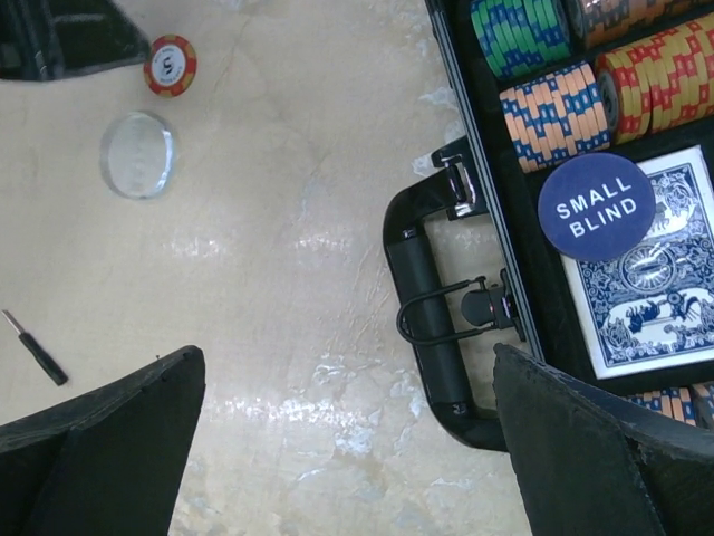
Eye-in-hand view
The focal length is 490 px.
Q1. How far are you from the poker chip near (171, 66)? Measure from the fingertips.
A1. 0.260 m

